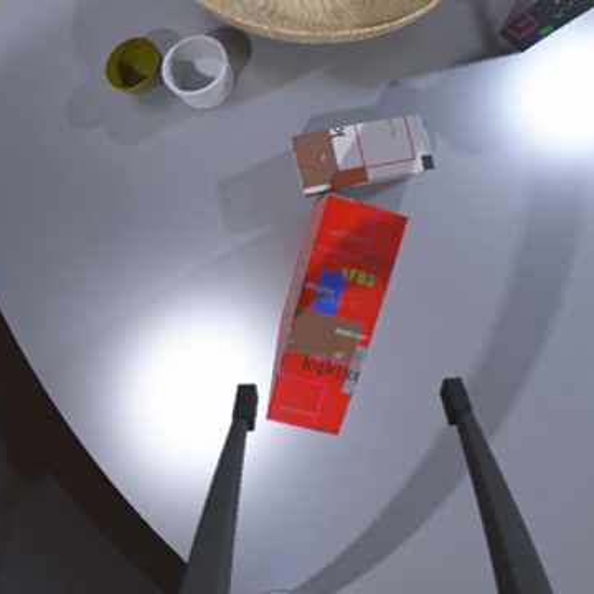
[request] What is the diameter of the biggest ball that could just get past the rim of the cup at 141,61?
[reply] approximately 1.8in
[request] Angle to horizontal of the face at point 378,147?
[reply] approximately 0 degrees
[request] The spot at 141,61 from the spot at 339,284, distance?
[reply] approximately 11.6in
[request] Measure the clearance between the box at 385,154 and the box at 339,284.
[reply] approximately 0.4in
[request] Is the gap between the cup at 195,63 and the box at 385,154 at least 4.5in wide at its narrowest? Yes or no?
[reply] no
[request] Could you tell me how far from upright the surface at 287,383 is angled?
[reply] approximately 89 degrees
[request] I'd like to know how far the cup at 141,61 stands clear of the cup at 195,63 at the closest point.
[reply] approximately 0.4in
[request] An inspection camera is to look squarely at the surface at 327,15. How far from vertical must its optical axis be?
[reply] approximately 26 degrees
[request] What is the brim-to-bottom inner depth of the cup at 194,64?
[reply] approximately 1.5in
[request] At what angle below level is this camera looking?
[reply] approximately 79 degrees
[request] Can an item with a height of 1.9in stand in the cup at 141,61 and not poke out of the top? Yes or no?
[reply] no
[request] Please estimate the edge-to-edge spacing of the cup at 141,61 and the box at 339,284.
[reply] approximately 6.7in
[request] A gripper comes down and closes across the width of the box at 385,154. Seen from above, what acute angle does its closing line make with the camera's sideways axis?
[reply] approximately 77 degrees
